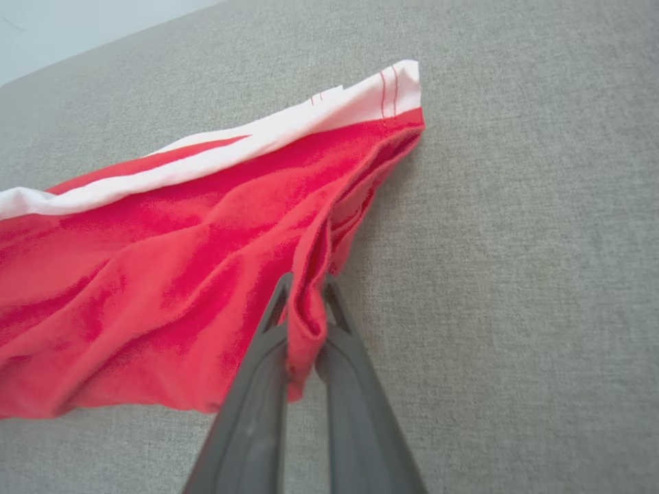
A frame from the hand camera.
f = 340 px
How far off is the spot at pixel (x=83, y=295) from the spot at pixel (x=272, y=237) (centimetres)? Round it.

9 centimetres

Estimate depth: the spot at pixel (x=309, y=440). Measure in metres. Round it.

0.13 metres

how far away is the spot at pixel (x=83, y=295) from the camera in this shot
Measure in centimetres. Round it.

15 centimetres

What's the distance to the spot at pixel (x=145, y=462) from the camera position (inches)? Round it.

6 inches

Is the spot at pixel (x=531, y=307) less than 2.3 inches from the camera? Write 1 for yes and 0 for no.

0

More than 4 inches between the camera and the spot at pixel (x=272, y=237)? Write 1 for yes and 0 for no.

1

